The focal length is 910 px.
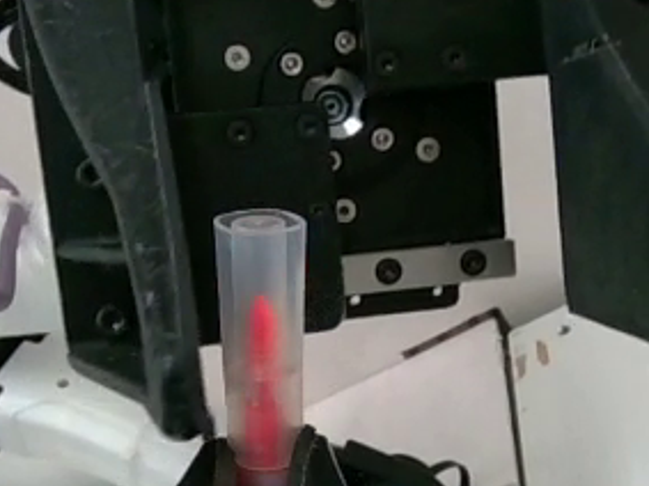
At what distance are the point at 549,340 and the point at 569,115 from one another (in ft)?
1.728

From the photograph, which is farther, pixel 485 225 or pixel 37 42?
pixel 485 225

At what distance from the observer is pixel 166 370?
0.406 ft

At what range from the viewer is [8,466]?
91.0 cm

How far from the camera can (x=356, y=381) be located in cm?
80.0

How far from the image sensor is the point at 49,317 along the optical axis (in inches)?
16.22

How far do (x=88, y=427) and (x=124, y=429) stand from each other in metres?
0.020

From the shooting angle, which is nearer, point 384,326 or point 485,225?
point 485,225

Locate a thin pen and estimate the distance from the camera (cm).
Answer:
(260,319), 13.2 cm

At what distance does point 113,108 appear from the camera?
0.154m

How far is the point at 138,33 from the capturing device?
0.167m

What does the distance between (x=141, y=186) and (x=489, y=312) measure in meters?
0.635

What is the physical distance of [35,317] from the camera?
1.363 ft

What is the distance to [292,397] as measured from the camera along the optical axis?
133 mm

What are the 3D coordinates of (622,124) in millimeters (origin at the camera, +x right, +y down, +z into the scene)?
(53, -21, 166)

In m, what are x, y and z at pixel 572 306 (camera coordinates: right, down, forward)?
(0.053, 0.014, 0.196)

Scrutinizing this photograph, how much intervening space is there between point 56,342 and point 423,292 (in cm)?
34.6

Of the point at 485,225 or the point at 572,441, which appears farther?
the point at 572,441
